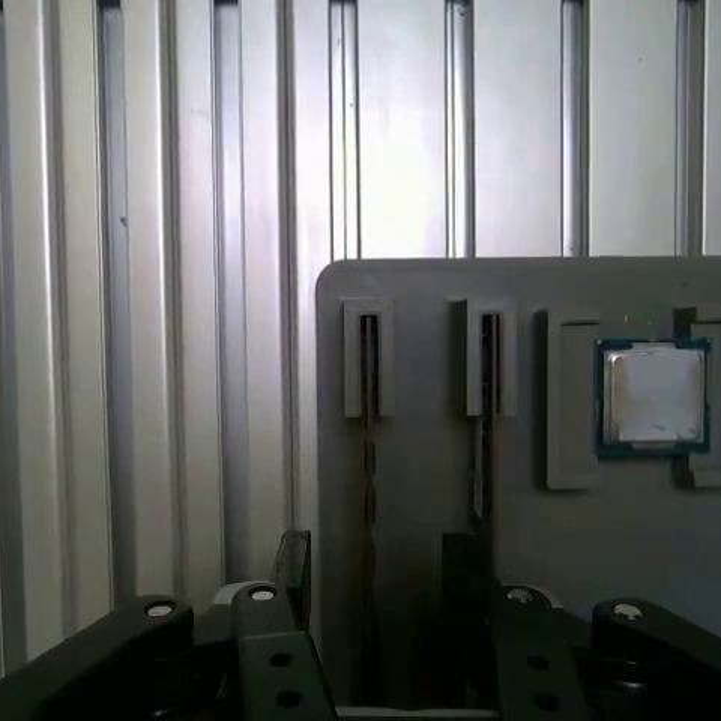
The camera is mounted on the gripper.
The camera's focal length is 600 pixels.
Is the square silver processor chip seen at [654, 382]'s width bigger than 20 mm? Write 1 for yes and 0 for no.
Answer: 1
